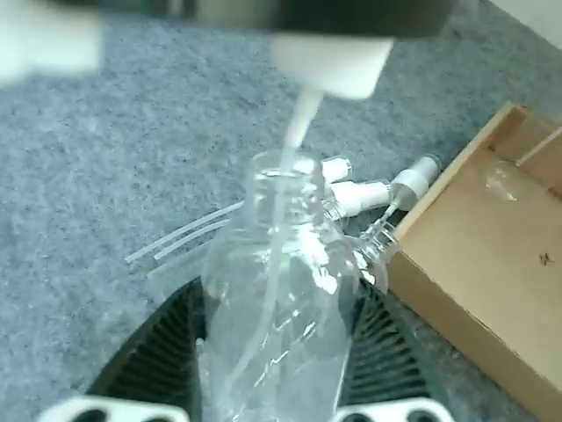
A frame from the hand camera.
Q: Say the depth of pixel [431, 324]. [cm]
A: 22.0
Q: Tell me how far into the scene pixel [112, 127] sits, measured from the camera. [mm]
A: 262
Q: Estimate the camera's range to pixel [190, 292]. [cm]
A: 11.2
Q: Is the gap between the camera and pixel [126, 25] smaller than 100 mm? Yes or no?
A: No
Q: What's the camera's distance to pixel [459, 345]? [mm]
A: 212
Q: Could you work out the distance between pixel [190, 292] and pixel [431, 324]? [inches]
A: 6.2
